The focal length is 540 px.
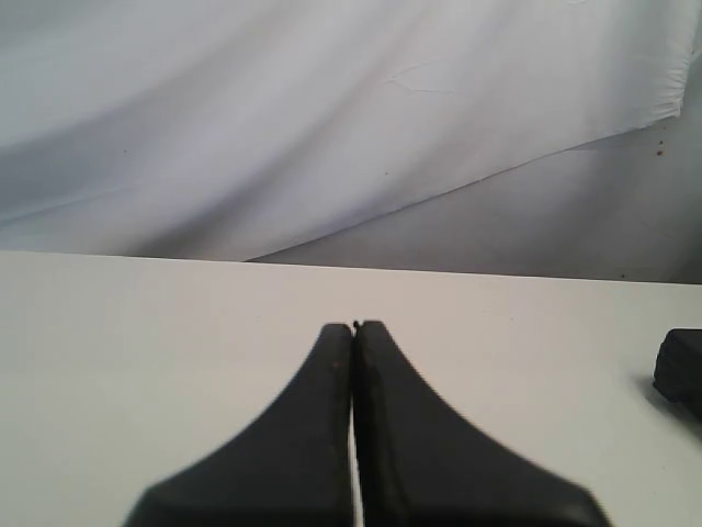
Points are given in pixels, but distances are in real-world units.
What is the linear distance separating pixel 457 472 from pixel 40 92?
2.688 feet

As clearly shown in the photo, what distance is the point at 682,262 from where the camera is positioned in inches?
40.10

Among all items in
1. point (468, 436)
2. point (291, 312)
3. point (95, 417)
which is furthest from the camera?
point (291, 312)

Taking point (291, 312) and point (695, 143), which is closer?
point (291, 312)

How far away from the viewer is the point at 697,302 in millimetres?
739

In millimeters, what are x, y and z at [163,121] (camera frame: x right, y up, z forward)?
(-261, 166, 765)

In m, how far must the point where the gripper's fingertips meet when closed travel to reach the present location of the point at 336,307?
0.522

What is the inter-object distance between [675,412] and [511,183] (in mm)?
485

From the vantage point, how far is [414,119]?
0.826m

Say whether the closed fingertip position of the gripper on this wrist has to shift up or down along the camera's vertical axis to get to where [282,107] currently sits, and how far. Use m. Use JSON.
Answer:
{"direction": "up", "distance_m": 0.223}

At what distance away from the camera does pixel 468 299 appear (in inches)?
27.22

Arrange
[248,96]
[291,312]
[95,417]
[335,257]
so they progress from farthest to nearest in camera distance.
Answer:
[335,257] > [248,96] > [291,312] > [95,417]

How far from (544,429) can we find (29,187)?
0.741m

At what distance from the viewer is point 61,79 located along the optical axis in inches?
28.50

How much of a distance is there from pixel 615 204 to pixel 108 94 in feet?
2.738

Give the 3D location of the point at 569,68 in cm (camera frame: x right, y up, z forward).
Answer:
(33.4, 25.8, 82.4)

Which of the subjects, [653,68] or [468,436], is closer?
[468,436]

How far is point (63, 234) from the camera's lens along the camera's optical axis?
824mm

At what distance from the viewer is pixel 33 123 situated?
29.22 inches

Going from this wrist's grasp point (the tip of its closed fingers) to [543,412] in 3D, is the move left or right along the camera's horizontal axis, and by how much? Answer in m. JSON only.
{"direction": "right", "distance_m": 0.171}

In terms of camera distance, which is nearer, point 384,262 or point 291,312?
point 291,312

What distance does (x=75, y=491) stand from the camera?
37.0 cm

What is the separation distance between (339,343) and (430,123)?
76.7cm

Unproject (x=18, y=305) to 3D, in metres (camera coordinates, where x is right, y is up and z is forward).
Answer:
(-0.364, -0.073, 0.600)

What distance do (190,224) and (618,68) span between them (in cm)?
70.0

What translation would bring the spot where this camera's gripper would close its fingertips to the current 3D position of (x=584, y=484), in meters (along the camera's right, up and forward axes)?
(0.174, -0.151, 0.287)

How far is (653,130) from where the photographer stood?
888mm
